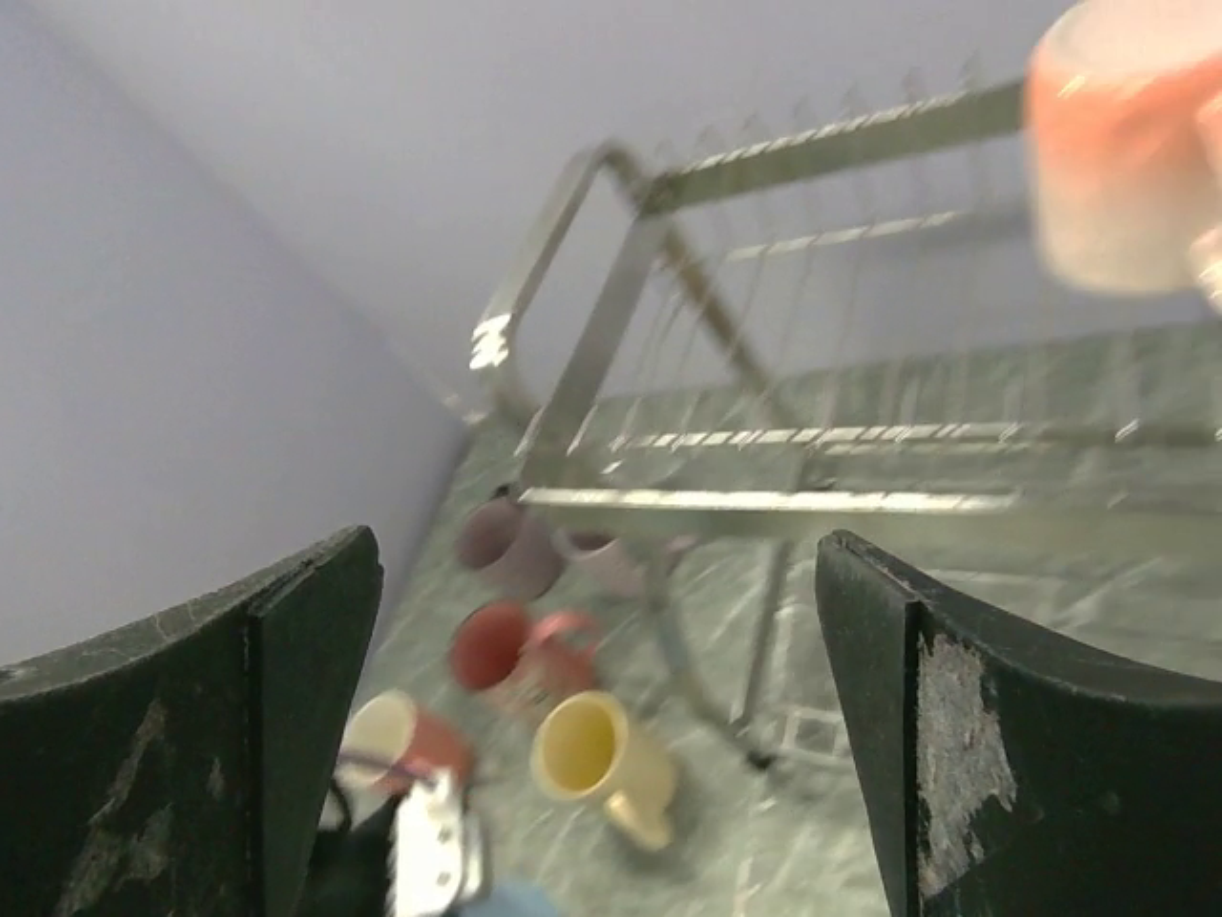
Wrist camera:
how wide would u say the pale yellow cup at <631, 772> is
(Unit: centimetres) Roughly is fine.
The width across the pale yellow cup at <631, 772> works out to 7 cm.
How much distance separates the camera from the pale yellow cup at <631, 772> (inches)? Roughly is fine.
The pale yellow cup at <631, 772> has a depth from the camera of 22 in.
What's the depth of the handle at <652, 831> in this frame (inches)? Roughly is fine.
From where the picture was taken, the handle at <652, 831> is about 23 in away.
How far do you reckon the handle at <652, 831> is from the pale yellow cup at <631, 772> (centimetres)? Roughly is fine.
In the real scene, the handle at <652, 831> and the pale yellow cup at <631, 772> are separated by 6 cm, point to point.
